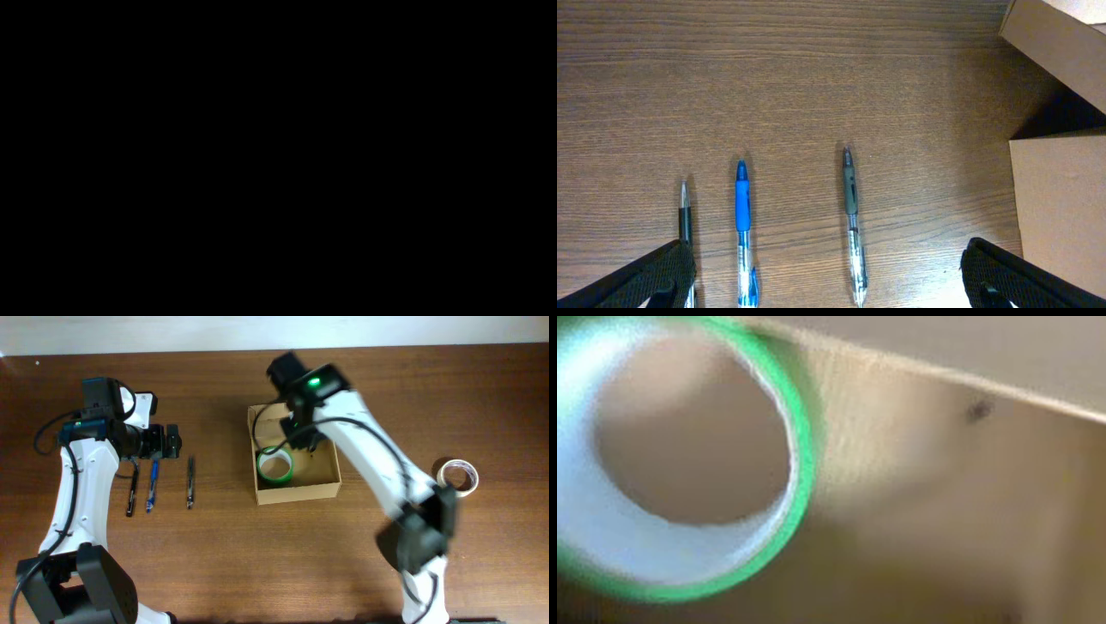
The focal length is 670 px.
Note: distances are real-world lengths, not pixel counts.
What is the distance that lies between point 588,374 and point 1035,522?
16.5cm

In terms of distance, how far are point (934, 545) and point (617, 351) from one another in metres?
0.130

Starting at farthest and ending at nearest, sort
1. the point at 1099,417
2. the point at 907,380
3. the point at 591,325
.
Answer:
the point at 907,380, the point at 591,325, the point at 1099,417

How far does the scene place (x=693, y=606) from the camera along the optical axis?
266 millimetres

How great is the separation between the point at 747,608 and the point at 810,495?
51 mm

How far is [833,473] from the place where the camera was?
0.817ft

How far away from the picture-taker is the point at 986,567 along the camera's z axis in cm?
25.5

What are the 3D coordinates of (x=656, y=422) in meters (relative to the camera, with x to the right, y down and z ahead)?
(-0.059, -0.017, 0.246)

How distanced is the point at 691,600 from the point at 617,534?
0.044 meters

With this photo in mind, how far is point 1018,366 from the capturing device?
5.74 inches

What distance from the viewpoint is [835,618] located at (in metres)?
0.264

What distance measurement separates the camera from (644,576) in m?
0.221

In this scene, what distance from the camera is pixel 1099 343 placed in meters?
0.151

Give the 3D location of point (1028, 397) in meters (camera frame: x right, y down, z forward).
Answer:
(0.044, -0.016, 0.144)

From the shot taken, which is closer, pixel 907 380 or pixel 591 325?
pixel 591 325

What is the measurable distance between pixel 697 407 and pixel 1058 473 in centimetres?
13.3

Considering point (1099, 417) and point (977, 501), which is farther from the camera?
point (977, 501)

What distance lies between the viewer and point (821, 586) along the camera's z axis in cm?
26.0

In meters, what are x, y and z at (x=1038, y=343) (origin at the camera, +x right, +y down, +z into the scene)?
(0.048, -0.029, 0.149)

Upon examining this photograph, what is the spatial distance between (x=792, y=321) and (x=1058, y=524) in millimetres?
150

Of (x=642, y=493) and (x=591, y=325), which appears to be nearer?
(x=591, y=325)

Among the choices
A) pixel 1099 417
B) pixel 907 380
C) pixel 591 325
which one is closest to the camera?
pixel 1099 417

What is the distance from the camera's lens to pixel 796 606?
263 millimetres
